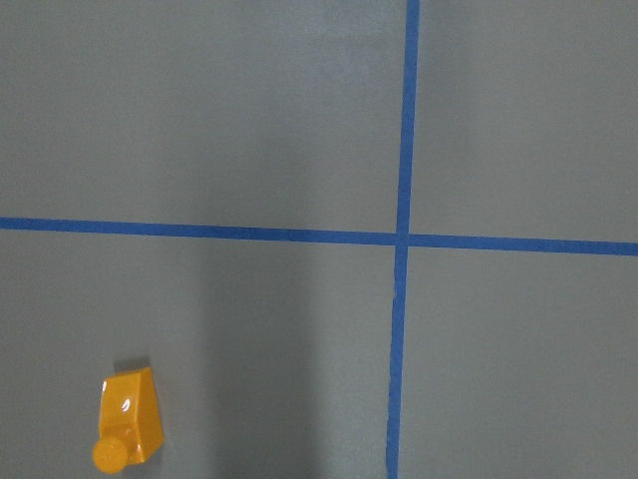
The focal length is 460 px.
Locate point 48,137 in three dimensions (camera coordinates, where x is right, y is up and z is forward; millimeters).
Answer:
(-226, 84, 383)

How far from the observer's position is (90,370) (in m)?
0.382

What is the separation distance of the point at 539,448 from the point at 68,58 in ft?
1.616

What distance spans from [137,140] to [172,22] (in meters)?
0.100

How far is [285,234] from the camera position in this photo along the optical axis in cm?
37.0

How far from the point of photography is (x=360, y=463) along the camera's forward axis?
14.45 inches

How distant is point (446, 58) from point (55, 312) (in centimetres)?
37.9

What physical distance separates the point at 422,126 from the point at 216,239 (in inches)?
7.36

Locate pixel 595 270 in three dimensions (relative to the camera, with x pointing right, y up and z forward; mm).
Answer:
(212, -25, 354)

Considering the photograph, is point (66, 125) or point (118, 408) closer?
point (118, 408)

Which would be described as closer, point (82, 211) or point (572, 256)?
point (572, 256)

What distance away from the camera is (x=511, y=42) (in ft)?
1.171

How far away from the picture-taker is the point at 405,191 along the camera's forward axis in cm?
36.3

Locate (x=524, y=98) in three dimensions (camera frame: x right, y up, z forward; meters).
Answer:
(0.158, 0.108, 0.357)

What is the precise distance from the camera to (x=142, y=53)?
1.236 ft

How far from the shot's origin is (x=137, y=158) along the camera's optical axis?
1.239ft

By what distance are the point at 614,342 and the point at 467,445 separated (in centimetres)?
13.9

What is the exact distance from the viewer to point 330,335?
36.8 centimetres

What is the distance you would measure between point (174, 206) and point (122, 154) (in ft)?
0.202

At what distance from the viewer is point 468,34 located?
0.359 meters
